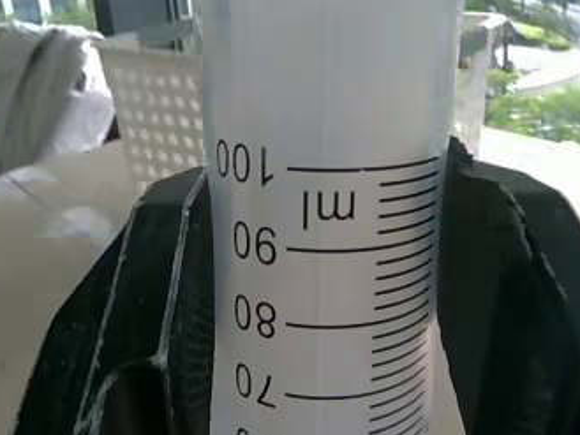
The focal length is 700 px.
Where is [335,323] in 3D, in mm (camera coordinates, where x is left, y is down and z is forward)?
(-6, 13, 92)

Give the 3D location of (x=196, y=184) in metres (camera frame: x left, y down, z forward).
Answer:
(0.013, -0.005, 0.092)

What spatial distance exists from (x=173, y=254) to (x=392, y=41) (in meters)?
0.04

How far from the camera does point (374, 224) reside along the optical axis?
88mm

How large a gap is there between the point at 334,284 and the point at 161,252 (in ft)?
0.08

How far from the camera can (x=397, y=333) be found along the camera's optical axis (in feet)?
0.32

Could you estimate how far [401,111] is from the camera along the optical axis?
85mm

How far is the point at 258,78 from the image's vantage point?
0.277 ft

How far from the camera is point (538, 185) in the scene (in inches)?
3.28

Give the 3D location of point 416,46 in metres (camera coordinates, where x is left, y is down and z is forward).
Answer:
(-0.015, -0.021, 0.084)

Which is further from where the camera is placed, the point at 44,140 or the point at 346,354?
the point at 44,140

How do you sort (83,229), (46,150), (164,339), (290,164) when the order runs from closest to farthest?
1. (164,339)
2. (290,164)
3. (83,229)
4. (46,150)

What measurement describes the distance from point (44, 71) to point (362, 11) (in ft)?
2.76

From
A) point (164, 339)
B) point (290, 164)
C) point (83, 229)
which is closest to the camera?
point (164, 339)

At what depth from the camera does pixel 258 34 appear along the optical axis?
83 mm

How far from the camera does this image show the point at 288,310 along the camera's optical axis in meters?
0.09

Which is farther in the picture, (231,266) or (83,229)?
(83,229)

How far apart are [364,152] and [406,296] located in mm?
22

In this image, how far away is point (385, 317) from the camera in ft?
0.31

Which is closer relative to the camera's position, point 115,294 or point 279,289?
point 115,294

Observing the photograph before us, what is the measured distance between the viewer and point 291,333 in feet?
0.31

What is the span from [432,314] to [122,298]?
4.9 centimetres
